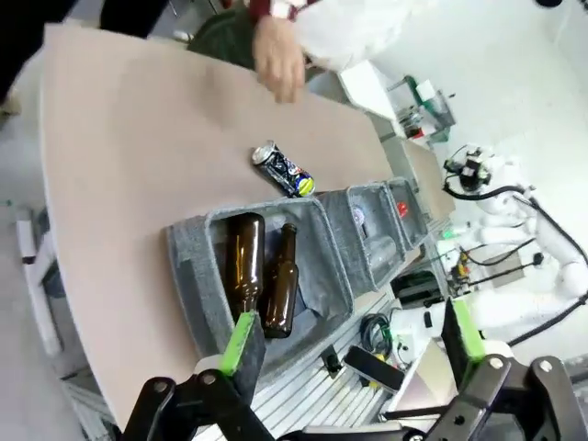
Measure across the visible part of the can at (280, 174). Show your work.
True span ~ 4.6 cm
Edge pixels: (275, 181), (291, 162)
Span in the image = sqrt((291 - 275)**2 + (181 - 162)**2) = 25 px
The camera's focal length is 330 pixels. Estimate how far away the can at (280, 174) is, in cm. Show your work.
Depth = focal length * true span / span in the image = 330 * 4.6 / 25 = 60.7 cm
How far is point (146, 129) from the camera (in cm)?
43.8
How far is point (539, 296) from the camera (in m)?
0.808
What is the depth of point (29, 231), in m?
0.883
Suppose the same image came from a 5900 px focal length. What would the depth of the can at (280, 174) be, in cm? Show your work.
Depth = focal length * true span / span in the image = 5900 * 4.6 / 25 = 1085.6 cm
